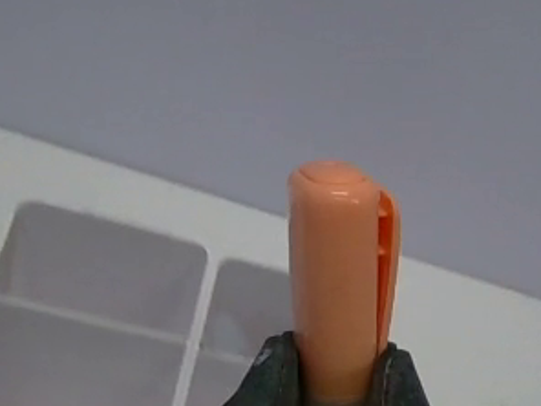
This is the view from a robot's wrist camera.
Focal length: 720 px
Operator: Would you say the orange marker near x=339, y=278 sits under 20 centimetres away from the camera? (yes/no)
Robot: yes
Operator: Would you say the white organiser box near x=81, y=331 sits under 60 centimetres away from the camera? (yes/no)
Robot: yes
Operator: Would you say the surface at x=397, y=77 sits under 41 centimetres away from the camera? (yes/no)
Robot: no
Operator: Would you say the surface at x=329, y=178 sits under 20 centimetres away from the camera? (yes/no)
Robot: yes
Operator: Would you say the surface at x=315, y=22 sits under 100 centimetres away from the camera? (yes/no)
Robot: yes
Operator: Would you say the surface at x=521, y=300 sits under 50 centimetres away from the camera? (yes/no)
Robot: no
